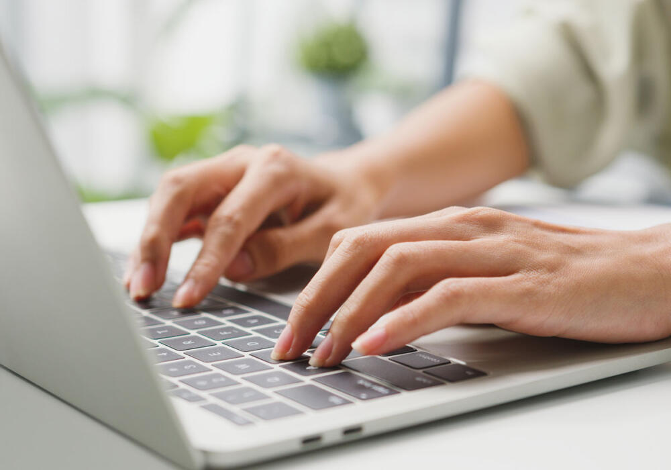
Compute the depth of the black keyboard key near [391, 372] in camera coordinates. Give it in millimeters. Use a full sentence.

From the viewpoint of this photo, the black keyboard key near [391, 372] is 444 millimetres away.

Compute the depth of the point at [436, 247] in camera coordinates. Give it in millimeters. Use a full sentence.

In this image, the depth of the point at [436, 247] is roughly 467 millimetres.

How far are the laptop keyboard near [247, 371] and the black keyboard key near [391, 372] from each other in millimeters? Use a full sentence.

The black keyboard key near [391, 372] lies at a distance from the laptop keyboard near [247, 371] of about 56 millimetres.

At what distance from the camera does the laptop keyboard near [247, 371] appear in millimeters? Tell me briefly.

The laptop keyboard near [247, 371] sits 442 millimetres from the camera.

